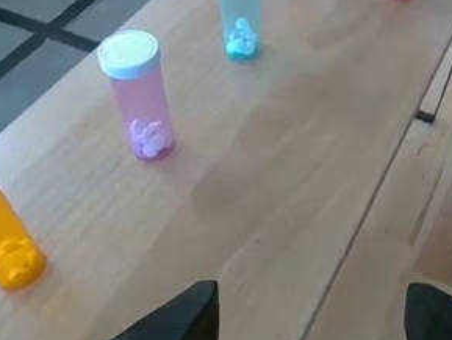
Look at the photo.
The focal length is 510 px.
gripper aperture needed for the pink bottle @ <132, 49>?
1) 2.3 centimeters
2) 1.0 centimeters
1

Find the depth of the pink bottle @ <132, 49>.
1) 34.2 centimeters
2) 14.0 centimeters
3) 21.9 centimeters
4) 53.5 centimeters
3

How long is the pink bottle @ <132, 49>?
1) 6.5 centimeters
2) 4.2 centimeters
3) 10.1 centimeters
1

